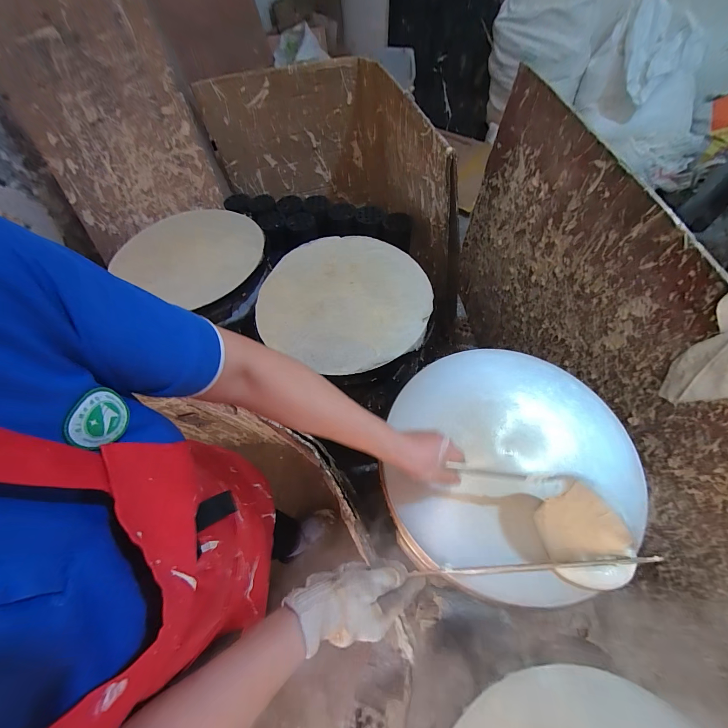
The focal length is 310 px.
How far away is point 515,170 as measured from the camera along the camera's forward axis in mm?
1029

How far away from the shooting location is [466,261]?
148.8 centimetres

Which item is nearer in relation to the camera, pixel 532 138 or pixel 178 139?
pixel 532 138

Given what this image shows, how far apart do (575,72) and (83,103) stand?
2506mm

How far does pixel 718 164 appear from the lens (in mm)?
1744

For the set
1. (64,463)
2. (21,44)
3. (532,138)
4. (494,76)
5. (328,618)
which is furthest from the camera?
(494,76)

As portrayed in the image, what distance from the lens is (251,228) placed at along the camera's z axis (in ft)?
2.73

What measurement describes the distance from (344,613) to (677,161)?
2.75 meters

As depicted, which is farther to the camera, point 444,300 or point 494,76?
point 494,76

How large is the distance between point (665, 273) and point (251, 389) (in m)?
0.73

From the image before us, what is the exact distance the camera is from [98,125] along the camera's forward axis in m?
1.15

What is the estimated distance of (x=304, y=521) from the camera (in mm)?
1261

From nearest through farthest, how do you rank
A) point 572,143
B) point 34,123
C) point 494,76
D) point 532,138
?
1. point 572,143
2. point 532,138
3. point 34,123
4. point 494,76

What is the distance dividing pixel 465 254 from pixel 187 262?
1.22 metres

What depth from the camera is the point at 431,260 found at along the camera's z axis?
49.75 inches

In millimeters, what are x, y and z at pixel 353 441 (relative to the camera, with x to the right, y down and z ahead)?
(-12, 96, 385)

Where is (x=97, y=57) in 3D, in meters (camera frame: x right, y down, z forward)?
(-0.895, -1.031, 1.054)

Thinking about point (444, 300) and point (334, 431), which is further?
point (444, 300)

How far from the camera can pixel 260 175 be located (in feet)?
4.47

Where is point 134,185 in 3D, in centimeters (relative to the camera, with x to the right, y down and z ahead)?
(-92.3, -71.5, 126.1)

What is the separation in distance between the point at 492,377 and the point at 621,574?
309mm

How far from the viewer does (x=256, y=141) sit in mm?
1264

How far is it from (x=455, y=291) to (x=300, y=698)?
5.040 ft
